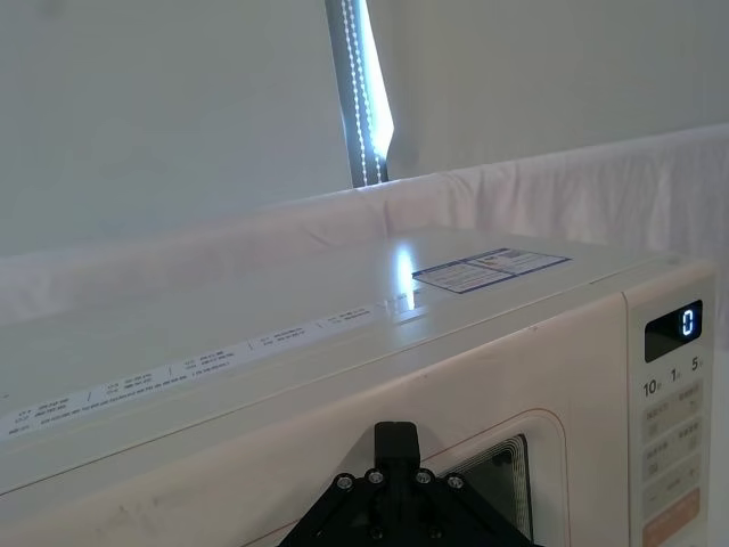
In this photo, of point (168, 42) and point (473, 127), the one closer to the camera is point (168, 42).
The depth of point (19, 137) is 0.589 m.
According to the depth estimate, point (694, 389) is 0.270 m from the camera.
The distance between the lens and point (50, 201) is 0.614 m.
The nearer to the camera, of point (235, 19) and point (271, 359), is point (271, 359).
